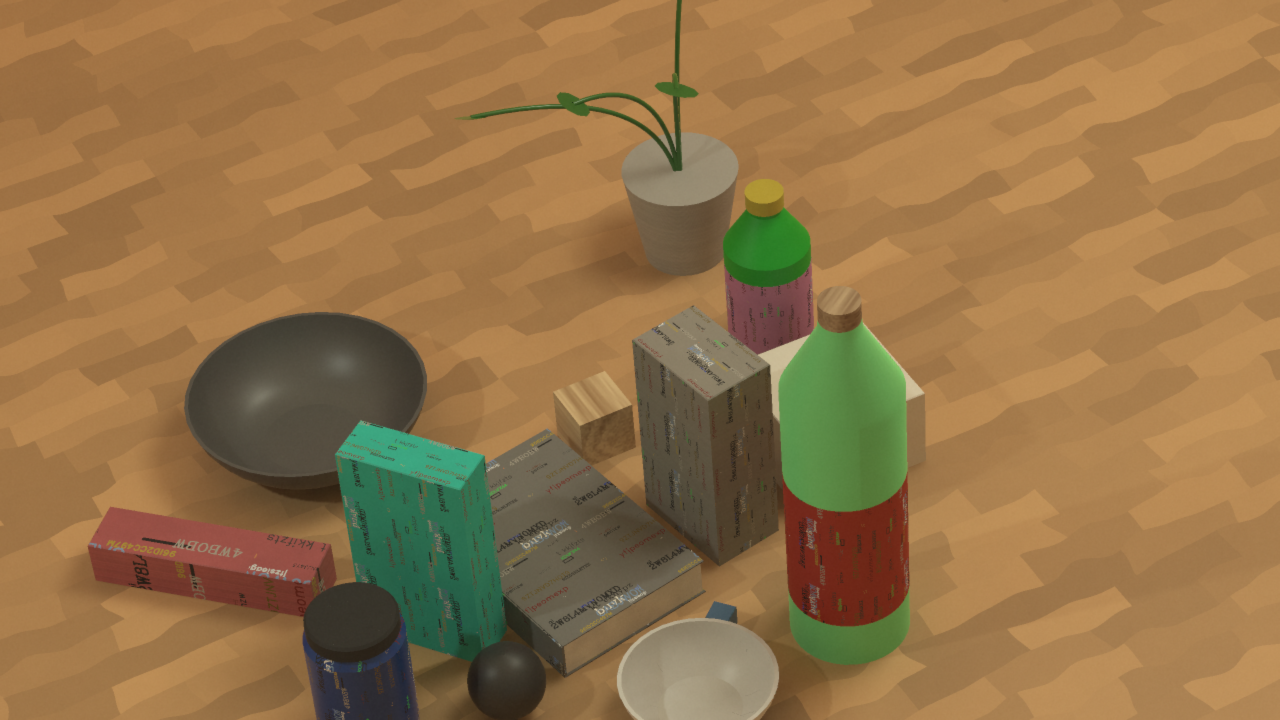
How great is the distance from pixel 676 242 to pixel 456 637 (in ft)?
1.46

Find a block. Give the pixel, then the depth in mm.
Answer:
[595,418], 2671 mm

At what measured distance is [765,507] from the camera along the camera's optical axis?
8.548 feet

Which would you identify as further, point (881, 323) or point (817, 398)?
point (881, 323)

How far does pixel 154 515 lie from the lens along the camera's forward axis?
2.63 m

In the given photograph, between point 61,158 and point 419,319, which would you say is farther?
point 61,158

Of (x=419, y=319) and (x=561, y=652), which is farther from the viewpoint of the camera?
(x=419, y=319)

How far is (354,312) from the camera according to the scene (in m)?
2.85

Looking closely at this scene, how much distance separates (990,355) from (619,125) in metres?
0.43

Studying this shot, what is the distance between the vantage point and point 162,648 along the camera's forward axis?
8.469ft

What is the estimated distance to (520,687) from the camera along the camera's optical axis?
97.23 inches

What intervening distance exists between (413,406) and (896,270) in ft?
1.38

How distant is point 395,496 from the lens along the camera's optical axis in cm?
246.4

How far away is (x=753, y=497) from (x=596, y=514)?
0.12 meters

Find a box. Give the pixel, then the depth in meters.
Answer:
(424,535), 2.478 meters

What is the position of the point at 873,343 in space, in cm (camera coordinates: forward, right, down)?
(237.3, 15.9, -1.1)

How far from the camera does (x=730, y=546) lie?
8.538ft

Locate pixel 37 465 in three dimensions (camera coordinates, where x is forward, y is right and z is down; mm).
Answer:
(2738, -472, 83)

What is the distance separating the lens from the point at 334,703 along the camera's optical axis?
8.024 ft
